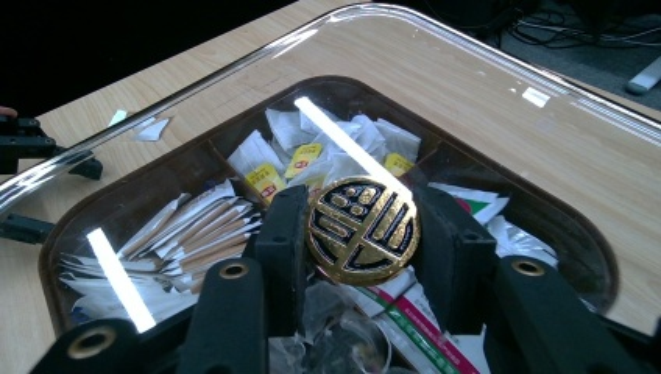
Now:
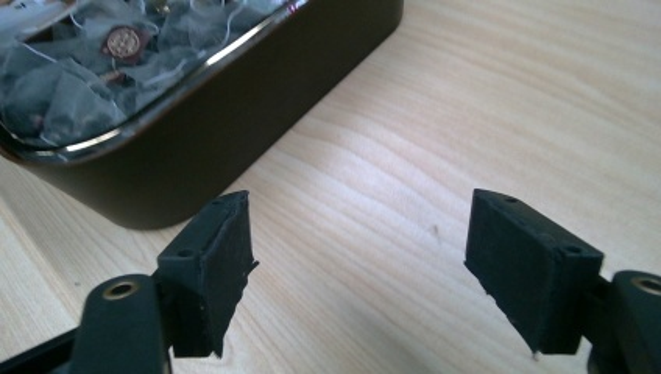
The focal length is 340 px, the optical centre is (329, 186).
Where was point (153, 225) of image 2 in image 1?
out of view
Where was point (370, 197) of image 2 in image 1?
out of view
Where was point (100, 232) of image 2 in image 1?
out of view
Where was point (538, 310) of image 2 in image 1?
on the gripper
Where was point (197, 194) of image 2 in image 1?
out of view
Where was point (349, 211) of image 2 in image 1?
out of view
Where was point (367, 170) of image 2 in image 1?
out of view
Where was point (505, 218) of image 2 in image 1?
on the gripper
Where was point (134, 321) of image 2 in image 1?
on the gripper
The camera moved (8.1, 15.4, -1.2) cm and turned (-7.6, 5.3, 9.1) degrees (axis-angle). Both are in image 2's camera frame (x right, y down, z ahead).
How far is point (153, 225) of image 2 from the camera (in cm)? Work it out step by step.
In image 1: out of view, so can't triangulate
Depth ≈ 17.1 cm
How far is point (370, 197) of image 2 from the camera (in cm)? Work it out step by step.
In image 1: out of view, so can't triangulate
Depth ≈ 17.5 cm
